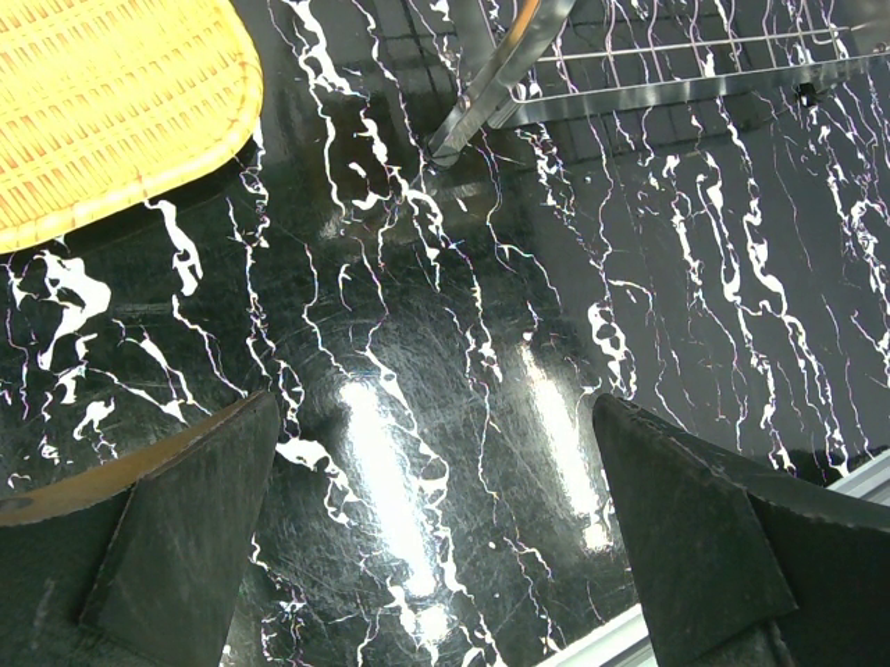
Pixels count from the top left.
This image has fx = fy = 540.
Would a small pan to the left move the woven plate located at (131, 96) closer to the edge of the picture?
no
Poking the woven plate located at (131, 96) so it moves away from the image's vertical centre line: left or right side?
right
